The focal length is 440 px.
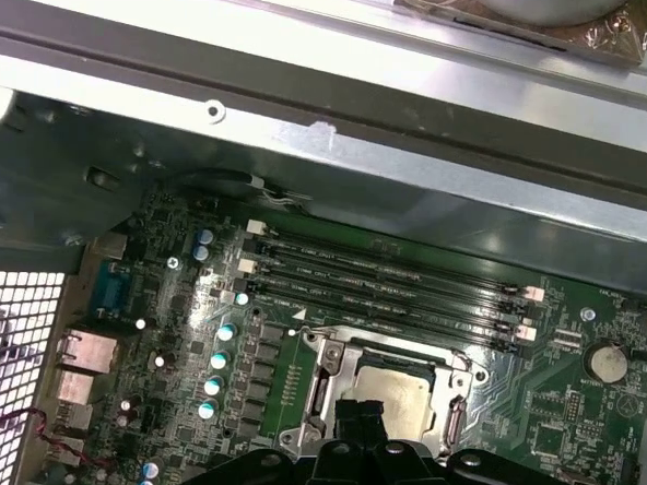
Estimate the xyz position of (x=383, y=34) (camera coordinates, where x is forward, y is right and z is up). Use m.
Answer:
(0.272, 0.037, 0.130)

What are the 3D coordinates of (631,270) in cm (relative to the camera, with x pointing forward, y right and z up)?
(17.9, 13.0, -1.2)

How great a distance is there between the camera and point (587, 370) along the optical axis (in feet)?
0.764

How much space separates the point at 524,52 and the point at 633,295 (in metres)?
0.160

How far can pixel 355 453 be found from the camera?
0.360 feet

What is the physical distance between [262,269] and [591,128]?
22.3 centimetres

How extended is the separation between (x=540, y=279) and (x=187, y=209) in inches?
7.80

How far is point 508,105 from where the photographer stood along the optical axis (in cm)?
27.2

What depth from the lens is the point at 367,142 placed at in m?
0.090

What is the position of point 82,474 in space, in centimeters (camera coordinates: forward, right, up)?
(22.4, -12.7, -12.2)

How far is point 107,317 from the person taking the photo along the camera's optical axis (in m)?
0.229

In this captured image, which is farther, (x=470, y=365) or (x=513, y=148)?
(x=470, y=365)

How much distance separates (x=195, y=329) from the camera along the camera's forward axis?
0.233 m

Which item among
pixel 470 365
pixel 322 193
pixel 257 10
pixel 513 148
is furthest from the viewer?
pixel 257 10

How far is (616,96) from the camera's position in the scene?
0.272m

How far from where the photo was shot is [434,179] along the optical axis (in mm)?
90

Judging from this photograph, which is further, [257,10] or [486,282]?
[257,10]

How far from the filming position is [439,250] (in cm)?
23.6

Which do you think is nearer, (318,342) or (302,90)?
(302,90)

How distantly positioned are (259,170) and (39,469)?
0.597 ft

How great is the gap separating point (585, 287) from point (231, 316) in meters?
0.196

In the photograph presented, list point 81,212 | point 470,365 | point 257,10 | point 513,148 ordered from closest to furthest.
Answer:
point 513,148 → point 81,212 → point 470,365 → point 257,10

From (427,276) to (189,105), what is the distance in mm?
174
